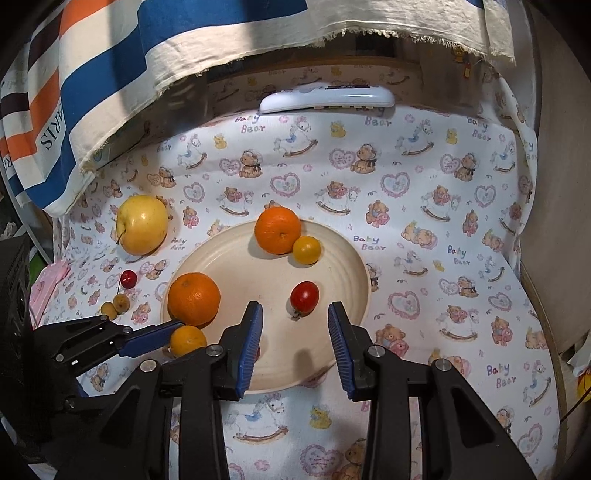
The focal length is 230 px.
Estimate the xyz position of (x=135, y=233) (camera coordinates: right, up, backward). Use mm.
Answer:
(-221, 21, -257)

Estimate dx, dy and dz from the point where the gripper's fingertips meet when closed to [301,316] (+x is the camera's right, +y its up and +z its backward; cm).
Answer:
(0.4, -2.2, -6.2)

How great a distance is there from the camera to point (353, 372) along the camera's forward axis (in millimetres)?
69

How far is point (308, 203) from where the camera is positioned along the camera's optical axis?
0.916 feet

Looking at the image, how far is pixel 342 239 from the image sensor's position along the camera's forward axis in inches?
8.87

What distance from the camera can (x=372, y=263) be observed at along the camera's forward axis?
0.23 metres

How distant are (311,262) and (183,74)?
223mm

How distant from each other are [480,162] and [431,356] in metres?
0.23

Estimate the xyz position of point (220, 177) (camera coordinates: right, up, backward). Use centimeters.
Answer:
(-9.6, 9.1, -26.8)

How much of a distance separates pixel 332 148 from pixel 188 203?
216 millimetres

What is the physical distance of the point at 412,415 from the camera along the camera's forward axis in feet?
0.38

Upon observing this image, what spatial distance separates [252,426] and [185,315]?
0.11 m

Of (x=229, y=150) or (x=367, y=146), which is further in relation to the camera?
(x=229, y=150)

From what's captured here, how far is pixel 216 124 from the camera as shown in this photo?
227 millimetres

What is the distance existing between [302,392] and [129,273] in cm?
26.5

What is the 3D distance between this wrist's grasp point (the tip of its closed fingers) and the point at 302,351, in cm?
5.8

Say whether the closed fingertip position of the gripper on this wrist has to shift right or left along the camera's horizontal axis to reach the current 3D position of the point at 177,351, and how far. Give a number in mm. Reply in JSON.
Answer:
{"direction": "left", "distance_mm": 85}

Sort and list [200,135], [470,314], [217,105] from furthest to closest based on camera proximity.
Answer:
[217,105]
[200,135]
[470,314]

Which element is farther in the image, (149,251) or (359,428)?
(149,251)

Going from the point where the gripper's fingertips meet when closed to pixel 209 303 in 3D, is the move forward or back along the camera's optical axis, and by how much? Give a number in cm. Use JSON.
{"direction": "forward", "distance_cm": 5.3}

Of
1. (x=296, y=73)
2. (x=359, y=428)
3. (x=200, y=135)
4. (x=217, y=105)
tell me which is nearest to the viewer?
(x=359, y=428)

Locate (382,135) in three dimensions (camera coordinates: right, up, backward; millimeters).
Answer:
(90, 118, -204)

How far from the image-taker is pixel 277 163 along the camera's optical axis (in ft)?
0.81

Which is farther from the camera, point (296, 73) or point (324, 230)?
point (296, 73)

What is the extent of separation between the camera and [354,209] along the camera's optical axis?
27.1 cm

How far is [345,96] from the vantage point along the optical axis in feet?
0.58

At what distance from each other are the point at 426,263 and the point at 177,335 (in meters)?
0.26
